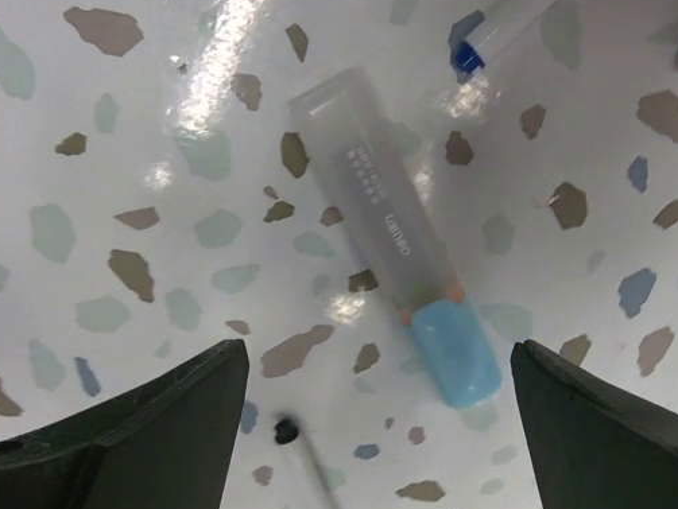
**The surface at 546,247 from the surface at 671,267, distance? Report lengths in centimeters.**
The Euclidean distance from the surface at 546,247 to the surface at 671,267 measures 4.6 centimetres.

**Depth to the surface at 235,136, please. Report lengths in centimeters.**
Relative to the camera, the surface at 235,136 sits at a depth of 16.8 centimetres.

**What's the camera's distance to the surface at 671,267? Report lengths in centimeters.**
The distance between the lens and the surface at 671,267 is 17.6 centimetres.

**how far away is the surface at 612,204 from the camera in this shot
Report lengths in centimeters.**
The surface at 612,204 lies at roughly 17.0 centimetres from the camera.

